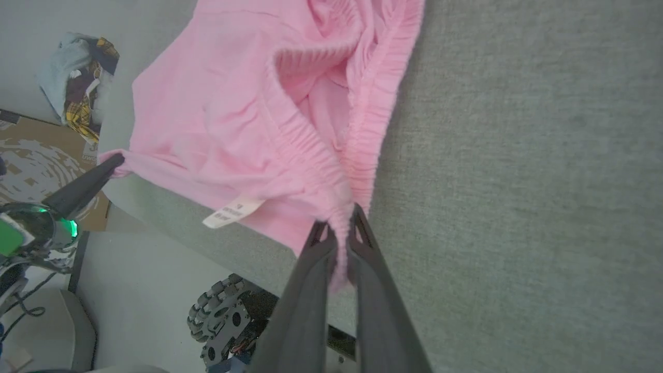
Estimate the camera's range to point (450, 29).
The distance from the camera to point (450, 29) is 0.116 metres.

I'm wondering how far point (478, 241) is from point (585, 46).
Going straight from point (585, 46) to point (478, 241) covers 0.081 metres.

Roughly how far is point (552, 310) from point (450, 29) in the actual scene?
The distance from point (552, 310) to point (450, 29) is 0.122 metres.

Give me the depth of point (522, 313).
Point (522, 313) is at a depth of 0.095 metres.

